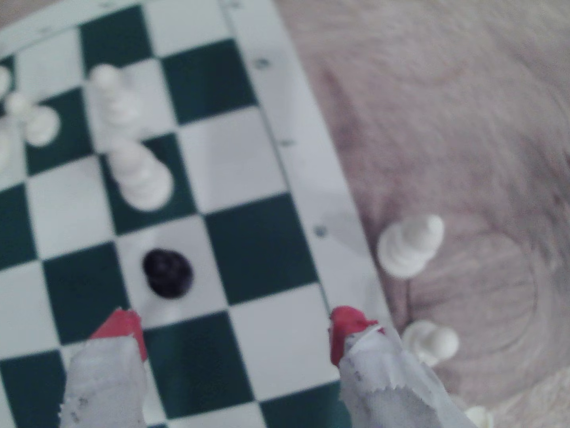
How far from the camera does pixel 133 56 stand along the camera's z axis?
0.688 feet

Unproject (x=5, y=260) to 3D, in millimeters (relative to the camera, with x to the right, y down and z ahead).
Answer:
(-124, 20, 182)

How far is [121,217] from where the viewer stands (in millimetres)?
190

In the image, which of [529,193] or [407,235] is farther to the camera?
[529,193]

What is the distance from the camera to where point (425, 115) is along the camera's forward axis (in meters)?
0.211

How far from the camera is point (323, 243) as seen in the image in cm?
19.2

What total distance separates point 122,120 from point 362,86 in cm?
10.7

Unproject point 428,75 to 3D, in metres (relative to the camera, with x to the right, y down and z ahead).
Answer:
(0.069, -0.067, 0.217)

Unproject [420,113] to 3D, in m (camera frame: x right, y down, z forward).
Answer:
(0.062, -0.046, 0.211)

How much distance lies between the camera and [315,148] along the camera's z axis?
20.3cm

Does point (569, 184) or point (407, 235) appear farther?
point (569, 184)

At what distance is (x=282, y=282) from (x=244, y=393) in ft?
0.150

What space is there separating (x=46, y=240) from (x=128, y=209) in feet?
0.133

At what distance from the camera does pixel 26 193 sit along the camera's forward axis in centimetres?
19.1

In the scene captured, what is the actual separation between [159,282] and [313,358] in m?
0.064

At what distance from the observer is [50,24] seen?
0.215m

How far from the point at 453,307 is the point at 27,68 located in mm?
233

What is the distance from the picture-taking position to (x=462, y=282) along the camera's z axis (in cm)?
19.2

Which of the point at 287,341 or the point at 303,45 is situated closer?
the point at 287,341

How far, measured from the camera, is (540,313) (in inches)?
7.45

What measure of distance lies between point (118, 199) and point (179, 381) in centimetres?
7.8
